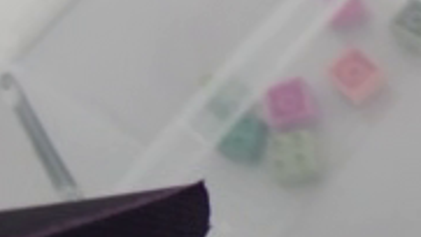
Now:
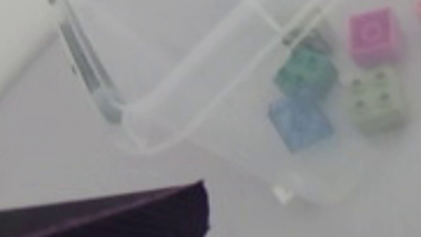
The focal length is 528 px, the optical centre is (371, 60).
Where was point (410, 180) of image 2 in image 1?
[331, 223]
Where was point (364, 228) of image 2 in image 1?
out of view
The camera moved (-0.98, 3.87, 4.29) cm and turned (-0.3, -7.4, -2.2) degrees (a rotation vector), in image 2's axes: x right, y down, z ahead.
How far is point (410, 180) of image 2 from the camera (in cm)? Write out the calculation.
In image 1: (331, 223)
Lens distortion: too large to triangulate
Depth by eye ~ 31.3 cm
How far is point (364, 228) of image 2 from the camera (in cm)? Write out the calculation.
In image 1: out of view, so can't triangulate
Depth by eye ~ 30.5 cm
